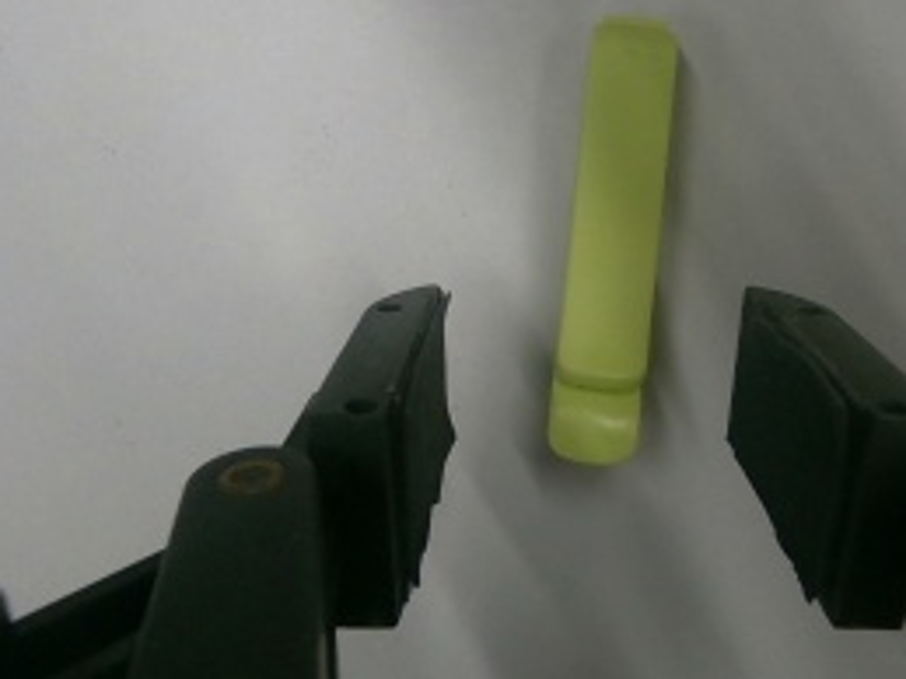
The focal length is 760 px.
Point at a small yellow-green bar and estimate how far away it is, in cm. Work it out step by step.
Pixel: (638, 54)
Edges: (590, 463), (639, 18)
Apparent size = √((639 − 590)² + (463 − 18)²) = 448 px
Physical size ≈ 6.7 cm
Distance = focal length × physical size ÷ apparent size = 760 × 6.7 ÷ 448 = 11.4 cm
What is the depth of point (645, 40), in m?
0.113
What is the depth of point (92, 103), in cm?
12.5
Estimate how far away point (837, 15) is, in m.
0.122
